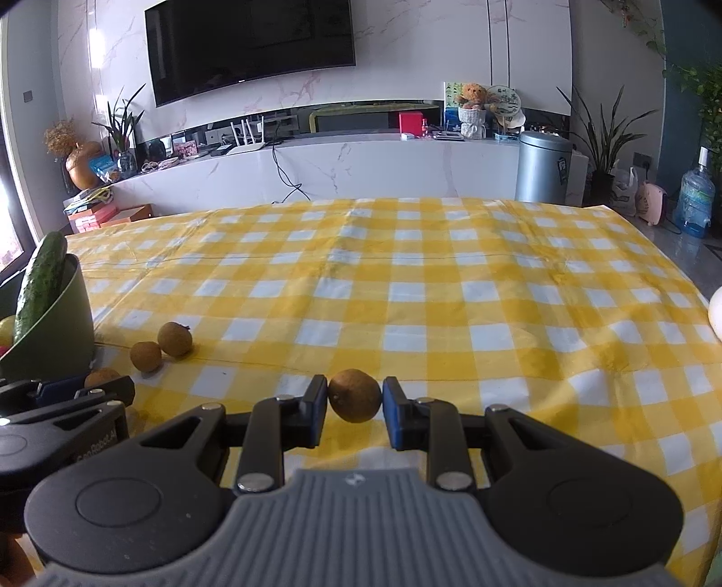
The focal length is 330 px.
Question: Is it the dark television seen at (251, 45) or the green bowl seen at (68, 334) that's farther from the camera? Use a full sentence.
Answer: Of the dark television seen at (251, 45) and the green bowl seen at (68, 334), the one with the larger depth is the dark television.

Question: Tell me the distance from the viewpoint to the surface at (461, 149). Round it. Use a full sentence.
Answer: The estimated depth of the surface at (461, 149) from the camera is 1.4 metres.

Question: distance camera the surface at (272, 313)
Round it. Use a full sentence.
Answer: Relative to the camera, the surface at (272, 313) sits at a depth of 0.3 metres.

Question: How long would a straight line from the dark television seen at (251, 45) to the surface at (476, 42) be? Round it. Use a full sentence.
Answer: The surface at (476, 42) lies at a distance from the dark television seen at (251, 45) of about 1.2 metres.

